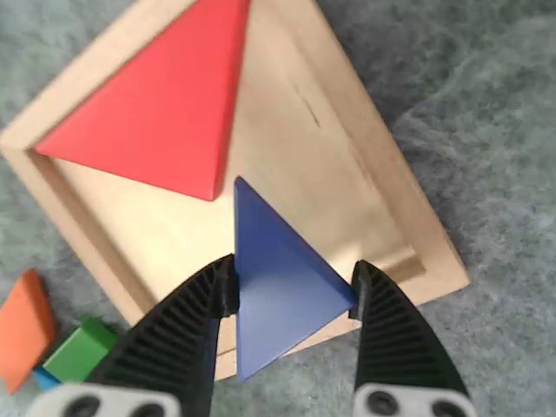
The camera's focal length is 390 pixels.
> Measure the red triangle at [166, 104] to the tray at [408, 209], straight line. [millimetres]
84
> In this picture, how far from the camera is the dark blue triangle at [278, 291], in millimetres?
116
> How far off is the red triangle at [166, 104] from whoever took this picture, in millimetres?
126
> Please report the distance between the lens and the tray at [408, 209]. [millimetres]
123
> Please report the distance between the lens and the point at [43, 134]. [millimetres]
142
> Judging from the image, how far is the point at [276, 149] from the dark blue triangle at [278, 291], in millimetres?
46
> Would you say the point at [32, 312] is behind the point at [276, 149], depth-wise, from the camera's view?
yes
